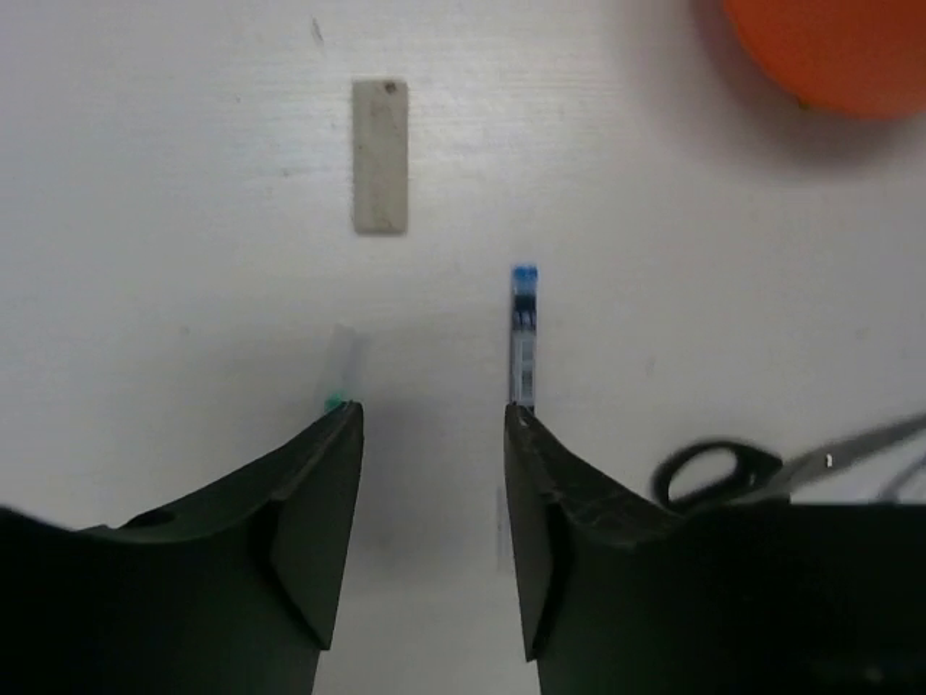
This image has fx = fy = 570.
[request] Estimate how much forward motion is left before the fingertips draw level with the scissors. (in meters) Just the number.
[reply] 0.043
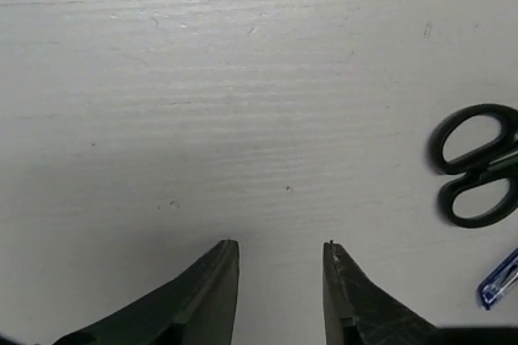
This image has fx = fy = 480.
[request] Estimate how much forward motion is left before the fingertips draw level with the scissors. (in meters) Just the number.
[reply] 0.094
